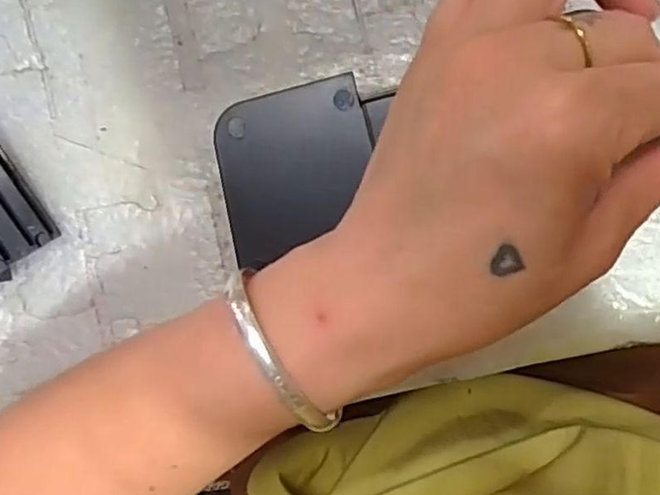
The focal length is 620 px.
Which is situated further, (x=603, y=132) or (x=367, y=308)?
(x=367, y=308)

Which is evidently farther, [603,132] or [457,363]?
[457,363]

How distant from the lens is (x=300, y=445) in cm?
34.8

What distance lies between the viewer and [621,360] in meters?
0.360

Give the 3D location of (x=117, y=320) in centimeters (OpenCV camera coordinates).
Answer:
(-9.3, 3.3, 28.6)

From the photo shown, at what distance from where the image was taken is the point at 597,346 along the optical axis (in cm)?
25.6

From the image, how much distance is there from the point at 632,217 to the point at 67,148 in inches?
9.19

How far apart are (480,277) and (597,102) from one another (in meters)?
0.048

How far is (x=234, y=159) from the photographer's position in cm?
25.0

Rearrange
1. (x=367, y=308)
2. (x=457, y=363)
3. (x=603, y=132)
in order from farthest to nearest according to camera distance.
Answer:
1. (x=457, y=363)
2. (x=367, y=308)
3. (x=603, y=132)

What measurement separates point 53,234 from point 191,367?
0.434 ft

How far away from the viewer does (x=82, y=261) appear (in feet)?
0.939

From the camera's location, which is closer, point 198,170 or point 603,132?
point 603,132

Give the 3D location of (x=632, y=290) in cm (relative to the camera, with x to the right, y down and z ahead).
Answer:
(12.5, 1.8, 24.7)

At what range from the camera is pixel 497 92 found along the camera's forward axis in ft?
0.463

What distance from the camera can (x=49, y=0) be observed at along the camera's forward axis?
0.281 m

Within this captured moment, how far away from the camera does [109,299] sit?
0.286 m

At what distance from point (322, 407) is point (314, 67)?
14.8 cm

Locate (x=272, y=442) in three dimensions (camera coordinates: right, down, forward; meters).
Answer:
(-0.030, 0.106, 0.339)

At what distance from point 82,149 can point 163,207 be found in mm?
44

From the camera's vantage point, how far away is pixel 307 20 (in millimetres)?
265

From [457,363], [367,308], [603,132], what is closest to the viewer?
[603,132]

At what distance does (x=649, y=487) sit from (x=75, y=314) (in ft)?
0.851
